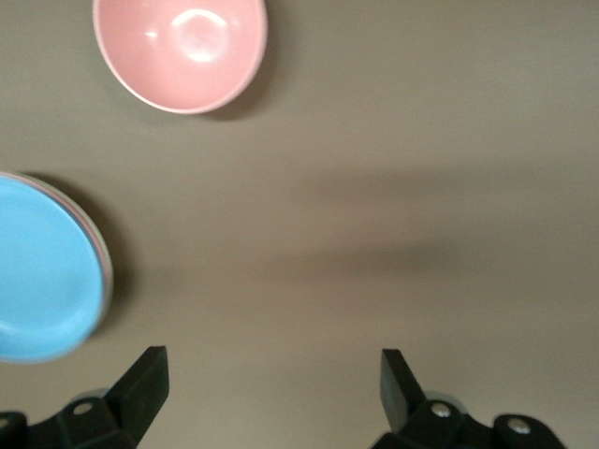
Q: What's the distance from my viewpoint to the spot at pixel [27, 427]?
Options: 22.4 cm | 10.4 cm | 15.2 cm
A: 10.4 cm
Q: does the spot at pixel [244, 306] sit closer to the lens than the spot at pixel [131, 42] does
Options: Yes | No
A: No
Q: Relative to the camera, is the spot at pixel [518, 121] farther off than the spot at pixel [472, 350]?
Options: Yes | No
A: No
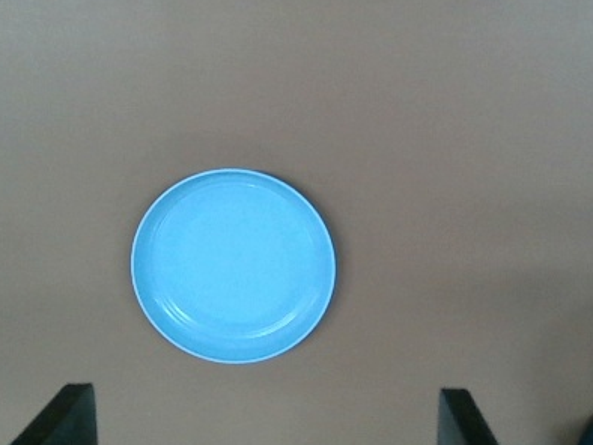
Q: What's the distance from my viewpoint to the spot at pixel [255, 84]?
Options: 173.3 cm | 55.1 cm | 307.1 cm | 97.7 cm
A: 55.1 cm
Q: Relative to the camera, is the spot at pixel [520, 11] farther off than the spot at pixel [113, 319]?
Options: Yes | No
A: No
